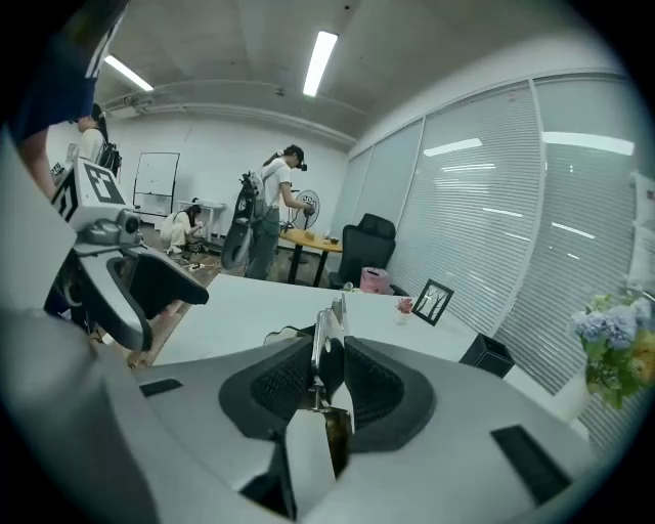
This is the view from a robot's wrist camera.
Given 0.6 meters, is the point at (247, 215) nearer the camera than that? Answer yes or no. no
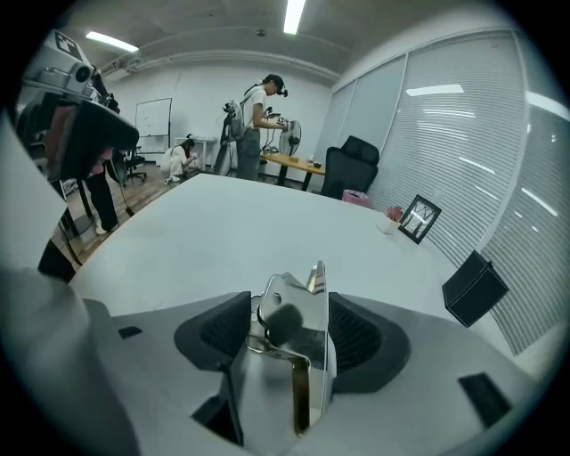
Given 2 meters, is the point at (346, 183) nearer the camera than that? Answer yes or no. yes
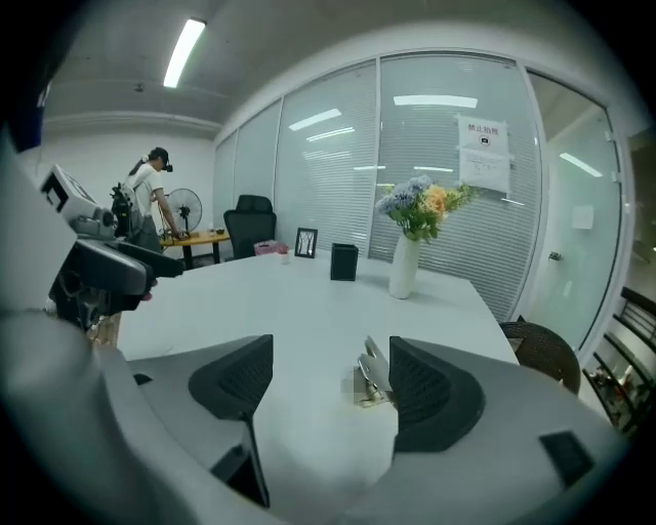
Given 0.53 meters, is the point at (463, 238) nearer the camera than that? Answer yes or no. no
